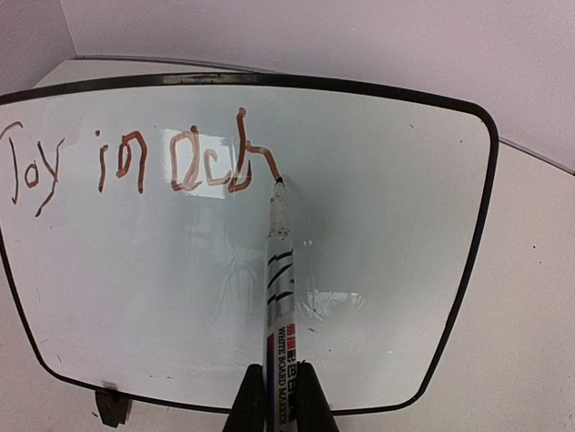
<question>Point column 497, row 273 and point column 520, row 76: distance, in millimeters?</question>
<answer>323 mm</answer>
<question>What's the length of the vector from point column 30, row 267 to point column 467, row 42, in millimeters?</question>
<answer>559 mm</answer>
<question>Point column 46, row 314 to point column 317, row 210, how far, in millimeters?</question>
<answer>190 mm</answer>
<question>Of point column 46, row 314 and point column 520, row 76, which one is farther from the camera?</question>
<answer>point column 520, row 76</answer>
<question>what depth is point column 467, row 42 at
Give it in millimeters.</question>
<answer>363 mm</answer>
